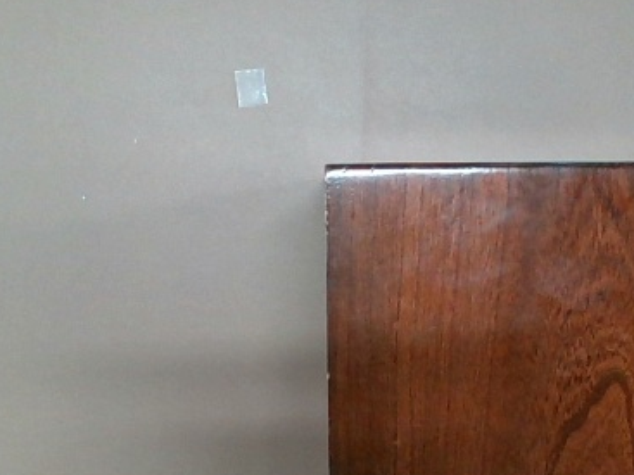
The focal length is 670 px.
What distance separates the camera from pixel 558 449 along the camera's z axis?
0.363 metres

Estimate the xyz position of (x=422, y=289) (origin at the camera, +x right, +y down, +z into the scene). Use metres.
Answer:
(0.057, 0.028, 0.359)

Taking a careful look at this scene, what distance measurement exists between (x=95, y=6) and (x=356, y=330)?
0.370 meters

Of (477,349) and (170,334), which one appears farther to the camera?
(170,334)

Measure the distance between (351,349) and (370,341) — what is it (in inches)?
0.44

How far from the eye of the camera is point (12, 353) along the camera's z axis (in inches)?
22.53

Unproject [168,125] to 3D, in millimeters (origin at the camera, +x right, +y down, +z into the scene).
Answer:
(-123, -92, 563)

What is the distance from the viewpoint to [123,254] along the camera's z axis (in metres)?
0.568

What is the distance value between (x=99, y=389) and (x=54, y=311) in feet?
0.254

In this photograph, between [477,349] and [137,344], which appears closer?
[477,349]

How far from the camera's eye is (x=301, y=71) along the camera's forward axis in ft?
1.838

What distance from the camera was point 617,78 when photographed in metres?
0.560

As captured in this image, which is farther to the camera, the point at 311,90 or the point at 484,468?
the point at 311,90

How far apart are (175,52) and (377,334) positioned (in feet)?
1.054

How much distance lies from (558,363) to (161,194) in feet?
1.145

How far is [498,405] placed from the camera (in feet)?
1.186

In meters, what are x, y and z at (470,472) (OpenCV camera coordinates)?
(0.086, 0.131, 0.364)

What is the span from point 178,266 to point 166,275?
0.013 m

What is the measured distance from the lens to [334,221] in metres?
0.356

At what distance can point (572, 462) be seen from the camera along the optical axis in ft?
1.192

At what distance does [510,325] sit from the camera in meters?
0.360
